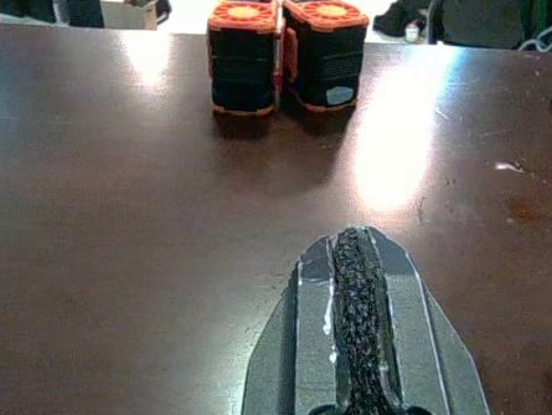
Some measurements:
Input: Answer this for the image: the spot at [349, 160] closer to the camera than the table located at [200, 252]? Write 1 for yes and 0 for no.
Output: 0
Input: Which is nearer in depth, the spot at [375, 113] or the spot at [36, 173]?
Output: the spot at [36, 173]
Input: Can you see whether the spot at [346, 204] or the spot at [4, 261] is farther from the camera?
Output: the spot at [346, 204]
